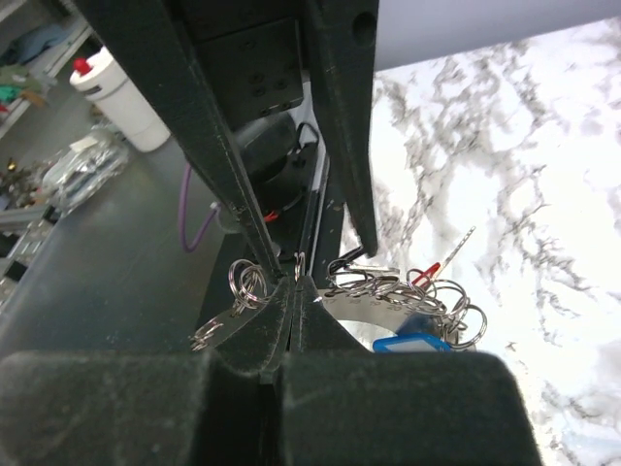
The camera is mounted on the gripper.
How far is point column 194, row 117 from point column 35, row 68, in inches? 98.8 inches
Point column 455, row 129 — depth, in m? 0.481 metres
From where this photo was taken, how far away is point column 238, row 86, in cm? 15.3 centimetres
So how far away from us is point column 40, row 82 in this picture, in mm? 1878 millimetres
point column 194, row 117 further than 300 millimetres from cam no
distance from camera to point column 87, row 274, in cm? 56.8 centimetres
